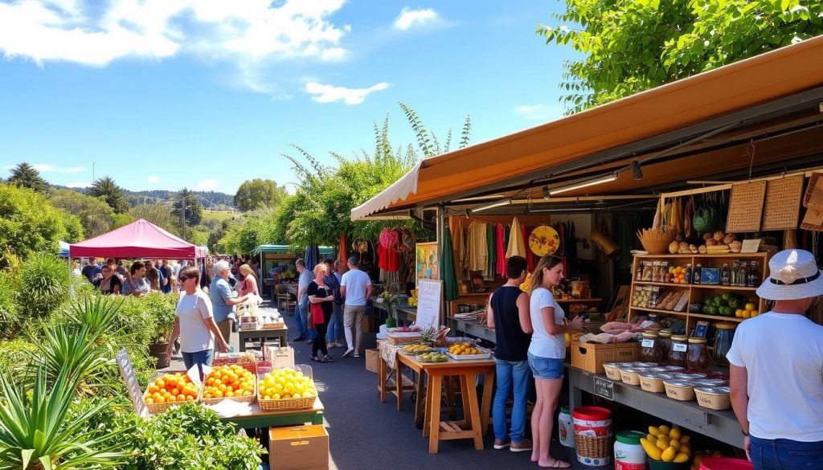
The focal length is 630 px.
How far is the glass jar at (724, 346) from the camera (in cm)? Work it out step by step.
Edge pixels: (726, 323), (722, 364)
Real span ≈ 32.7 cm
Apparent span = √((726 - 722)² + (364 - 323)²) = 41 px
Depth = focal length × real span / apparent span = 630 × 32.7 / 41 = 502.5 cm
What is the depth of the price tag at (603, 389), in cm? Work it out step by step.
Edge pixels: (593, 377), (612, 400)
Real span ≈ 23.5 cm
Apparent span = √((612 - 593)² + (400 - 377)²) = 30 px
Depth = focal length × real span / apparent span = 630 × 23.5 / 30 = 493.5 cm
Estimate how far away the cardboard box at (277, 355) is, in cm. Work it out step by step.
Edge pixels: (264, 355), (294, 355)
Real span ≈ 31.3 cm
Apparent span = 294 - 264 = 30 px
Depth = focal length × real span / apparent span = 630 × 31.3 / 30 = 657.3 cm
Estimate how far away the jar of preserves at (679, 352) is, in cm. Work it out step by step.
Edge pixels: (679, 335), (676, 365)
Real span ≈ 23.5 cm
Apparent span = √((679 - 676)² + (365 - 335)²) = 30 px
Depth = focal length × real span / apparent span = 630 × 23.5 / 30 = 493.5 cm
